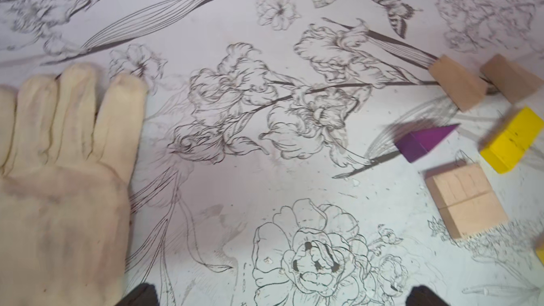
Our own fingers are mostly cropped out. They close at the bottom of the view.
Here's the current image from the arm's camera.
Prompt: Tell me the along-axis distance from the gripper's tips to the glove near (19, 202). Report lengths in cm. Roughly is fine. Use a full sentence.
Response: Along the tool axis, the glove near (19, 202) sits beyond the tool tip by 11 centimetres.

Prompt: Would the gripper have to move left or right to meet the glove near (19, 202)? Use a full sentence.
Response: To reach the glove near (19, 202), the hand has to go left.

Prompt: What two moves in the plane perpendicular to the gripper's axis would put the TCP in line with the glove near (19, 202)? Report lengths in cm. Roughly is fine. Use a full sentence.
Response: In the gripper's frame, pointing the fingers straight at the glove near (19, 202) calls for a shift of 20 centimetres left and 4 centimetres down.

